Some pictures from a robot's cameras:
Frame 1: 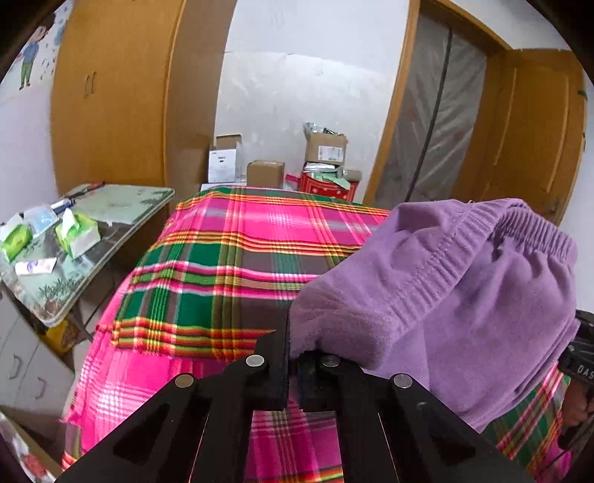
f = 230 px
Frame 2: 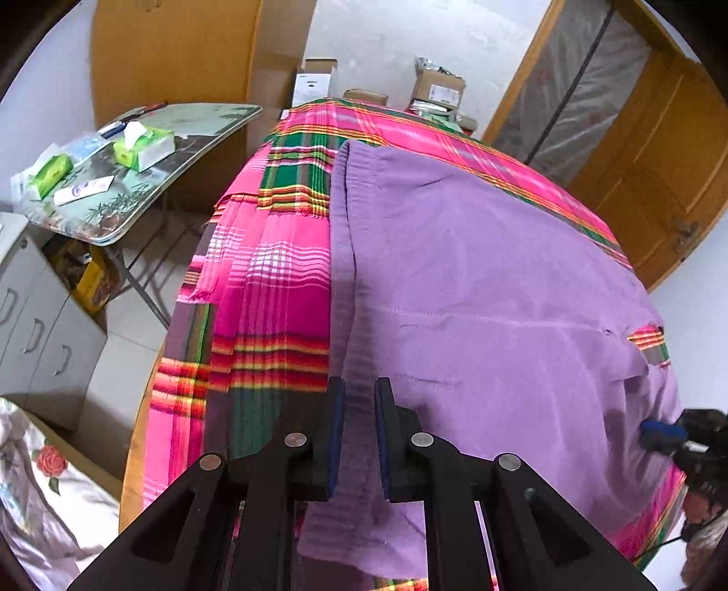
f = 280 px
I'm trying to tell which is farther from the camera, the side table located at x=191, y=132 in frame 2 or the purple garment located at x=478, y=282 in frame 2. The side table
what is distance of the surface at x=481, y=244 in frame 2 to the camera 8.8 in
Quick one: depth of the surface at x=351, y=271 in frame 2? 6.8 in
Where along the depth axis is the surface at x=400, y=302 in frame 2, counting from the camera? 6.6 in
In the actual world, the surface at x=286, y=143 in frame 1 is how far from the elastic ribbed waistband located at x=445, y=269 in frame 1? 49.2 in
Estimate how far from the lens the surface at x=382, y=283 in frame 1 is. 4.4 in
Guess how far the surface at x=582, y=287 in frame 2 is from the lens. 9.9 in
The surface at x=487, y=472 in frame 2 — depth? 2.6 in
